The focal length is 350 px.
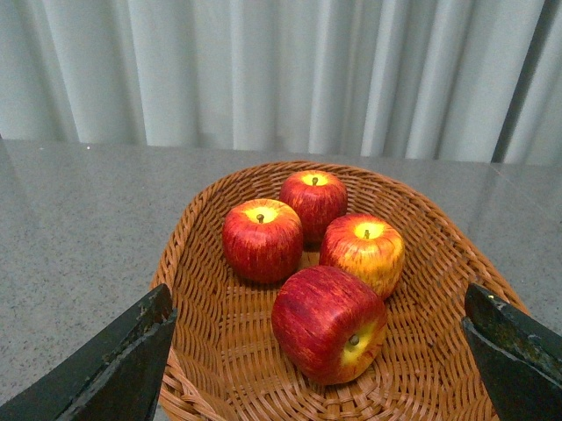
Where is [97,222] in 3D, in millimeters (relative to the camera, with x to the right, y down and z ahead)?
(-220, 8, 418)

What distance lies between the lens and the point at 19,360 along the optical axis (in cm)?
25.3

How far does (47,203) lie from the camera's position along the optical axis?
457mm

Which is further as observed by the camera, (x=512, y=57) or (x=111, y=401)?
(x=512, y=57)

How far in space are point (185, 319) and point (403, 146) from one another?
56.5 centimetres

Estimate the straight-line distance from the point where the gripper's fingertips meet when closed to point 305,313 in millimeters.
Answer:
108

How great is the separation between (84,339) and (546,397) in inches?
11.48

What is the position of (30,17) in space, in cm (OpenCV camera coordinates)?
(-42.9, -33.9, 59.5)

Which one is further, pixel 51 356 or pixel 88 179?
pixel 88 179

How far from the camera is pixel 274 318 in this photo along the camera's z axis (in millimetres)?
224

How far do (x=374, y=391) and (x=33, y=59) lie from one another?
75.7 cm

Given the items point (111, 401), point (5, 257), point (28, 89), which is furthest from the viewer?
point (28, 89)

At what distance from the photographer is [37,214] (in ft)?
1.419

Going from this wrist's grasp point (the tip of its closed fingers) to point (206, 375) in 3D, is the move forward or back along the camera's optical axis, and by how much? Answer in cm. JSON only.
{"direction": "forward", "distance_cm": 10.8}

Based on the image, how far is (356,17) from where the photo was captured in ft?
1.859

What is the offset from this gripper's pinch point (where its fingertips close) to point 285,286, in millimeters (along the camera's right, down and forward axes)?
(-6, 24, 124)

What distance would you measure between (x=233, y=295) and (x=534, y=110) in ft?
2.005

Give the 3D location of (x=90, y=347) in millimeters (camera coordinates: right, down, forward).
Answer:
(-39, 27, 71)

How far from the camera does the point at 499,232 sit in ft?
1.396

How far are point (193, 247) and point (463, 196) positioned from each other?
41.1 centimetres

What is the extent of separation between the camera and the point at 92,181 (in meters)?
0.515

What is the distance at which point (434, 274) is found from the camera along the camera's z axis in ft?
0.960

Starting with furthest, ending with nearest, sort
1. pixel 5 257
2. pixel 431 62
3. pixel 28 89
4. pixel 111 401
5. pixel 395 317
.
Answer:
1. pixel 28 89
2. pixel 431 62
3. pixel 5 257
4. pixel 395 317
5. pixel 111 401

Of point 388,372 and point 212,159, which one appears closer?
point 388,372

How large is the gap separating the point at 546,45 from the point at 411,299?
517 millimetres

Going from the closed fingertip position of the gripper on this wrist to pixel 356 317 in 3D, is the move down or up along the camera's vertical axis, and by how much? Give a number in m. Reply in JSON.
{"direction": "down", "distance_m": 0.037}

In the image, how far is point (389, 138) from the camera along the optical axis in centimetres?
66.4
